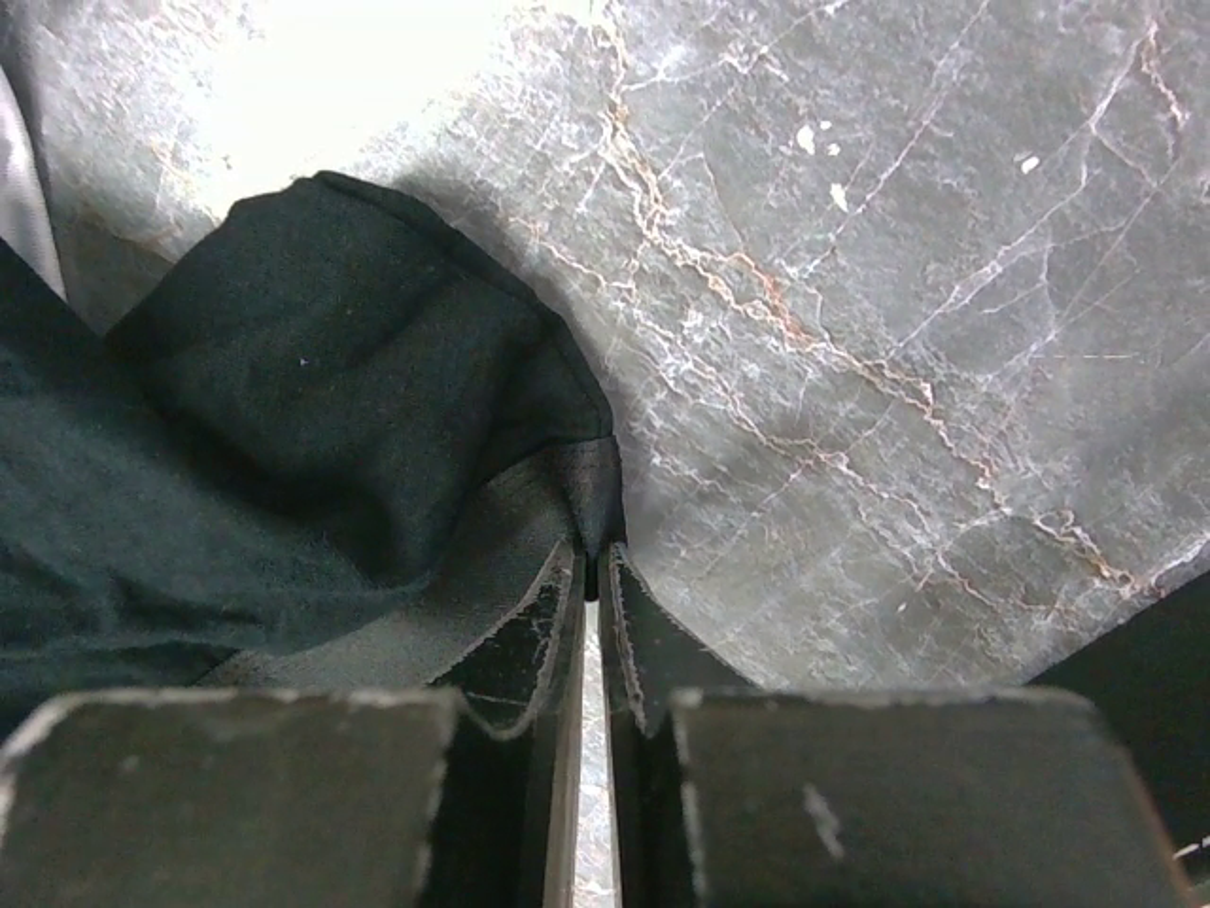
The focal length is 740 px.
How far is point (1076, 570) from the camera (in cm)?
14.4
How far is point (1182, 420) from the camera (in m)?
0.129
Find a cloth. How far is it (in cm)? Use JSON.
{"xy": [250, 471], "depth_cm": 10.9}
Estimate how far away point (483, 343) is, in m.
0.119
